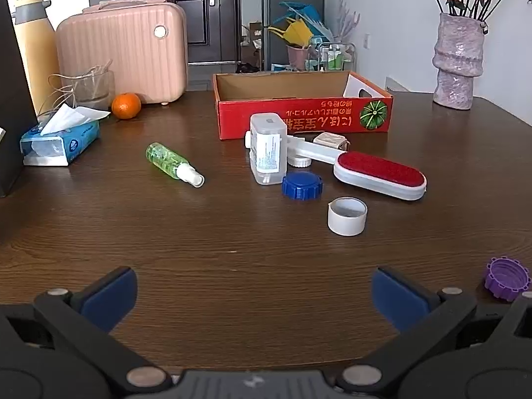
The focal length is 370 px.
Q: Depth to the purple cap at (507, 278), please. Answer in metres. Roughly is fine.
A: roughly 0.31 m
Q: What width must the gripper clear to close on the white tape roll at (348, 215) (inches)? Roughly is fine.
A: roughly 2 in
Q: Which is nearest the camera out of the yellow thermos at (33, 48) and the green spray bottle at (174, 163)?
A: the green spray bottle
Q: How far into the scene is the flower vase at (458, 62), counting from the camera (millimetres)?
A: roughly 785 mm
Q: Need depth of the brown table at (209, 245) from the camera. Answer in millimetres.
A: roughly 399 mm
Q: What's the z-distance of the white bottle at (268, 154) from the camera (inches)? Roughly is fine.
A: roughly 19 in
